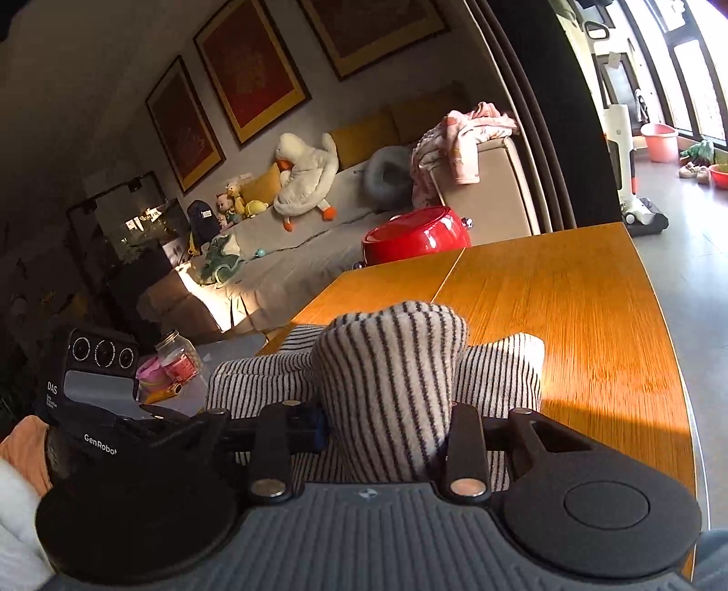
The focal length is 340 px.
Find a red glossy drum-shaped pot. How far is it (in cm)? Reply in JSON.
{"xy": [428, 230], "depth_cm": 68.2}
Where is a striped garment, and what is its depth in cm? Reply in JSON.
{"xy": [387, 372], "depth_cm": 8.8}
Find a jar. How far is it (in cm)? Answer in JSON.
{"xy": [180, 360], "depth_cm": 85.5}
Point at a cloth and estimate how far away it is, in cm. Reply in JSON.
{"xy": [456, 138], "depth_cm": 79.6}
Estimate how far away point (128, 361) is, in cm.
23.5
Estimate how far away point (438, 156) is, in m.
0.887
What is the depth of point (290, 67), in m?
1.655
